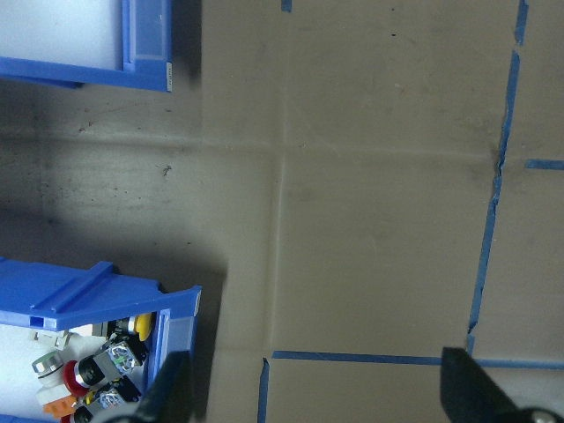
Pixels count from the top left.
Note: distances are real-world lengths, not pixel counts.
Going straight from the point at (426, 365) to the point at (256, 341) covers 20.5 cm.
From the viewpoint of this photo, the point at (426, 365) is 48.3 cm away.
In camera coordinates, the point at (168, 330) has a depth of 39.4 cm.
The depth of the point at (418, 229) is 44.9 cm.
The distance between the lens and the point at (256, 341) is 47.2 cm.
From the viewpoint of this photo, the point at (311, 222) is 44.5 cm away.
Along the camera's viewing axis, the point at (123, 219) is 44.1 cm out.
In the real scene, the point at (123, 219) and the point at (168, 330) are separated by 13.2 cm, point to point.
